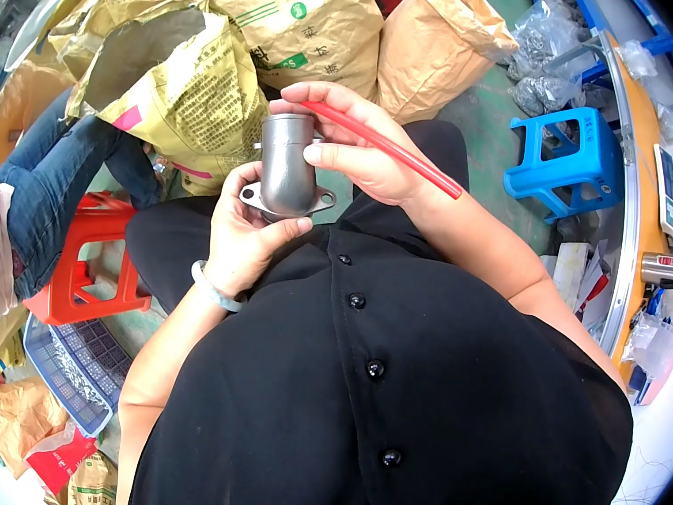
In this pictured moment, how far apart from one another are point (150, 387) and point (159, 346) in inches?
1.85

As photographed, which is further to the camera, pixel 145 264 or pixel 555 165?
pixel 555 165

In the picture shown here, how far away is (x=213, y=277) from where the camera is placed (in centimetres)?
22.6

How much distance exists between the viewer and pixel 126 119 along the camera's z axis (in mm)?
318

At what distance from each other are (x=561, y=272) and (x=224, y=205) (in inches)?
42.14

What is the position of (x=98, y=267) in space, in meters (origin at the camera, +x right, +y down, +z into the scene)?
(-0.955, 0.058, 0.774)

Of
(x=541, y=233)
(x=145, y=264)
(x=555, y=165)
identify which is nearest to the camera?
(x=145, y=264)

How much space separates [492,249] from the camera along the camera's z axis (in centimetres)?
23.0

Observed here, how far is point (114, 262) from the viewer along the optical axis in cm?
79.0

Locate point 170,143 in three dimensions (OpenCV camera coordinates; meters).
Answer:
(-0.311, -0.209, 0.412)

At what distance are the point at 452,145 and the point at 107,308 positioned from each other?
99.1cm

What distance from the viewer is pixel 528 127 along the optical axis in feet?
2.681

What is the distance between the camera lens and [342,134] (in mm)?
216

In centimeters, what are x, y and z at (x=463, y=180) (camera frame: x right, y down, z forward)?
(22.8, -12.9, 43.4)

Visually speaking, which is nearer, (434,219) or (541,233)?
(434,219)

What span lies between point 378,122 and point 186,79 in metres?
0.382

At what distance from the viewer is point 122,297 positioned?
0.645m

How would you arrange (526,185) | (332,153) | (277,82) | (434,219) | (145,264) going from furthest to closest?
(526,185), (277,82), (145,264), (434,219), (332,153)

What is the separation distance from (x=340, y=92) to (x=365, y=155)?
0.176ft

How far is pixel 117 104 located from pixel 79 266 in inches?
32.95

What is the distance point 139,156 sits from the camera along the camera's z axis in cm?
51.3

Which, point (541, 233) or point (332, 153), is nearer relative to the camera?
point (332, 153)

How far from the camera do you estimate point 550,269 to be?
0.919 meters
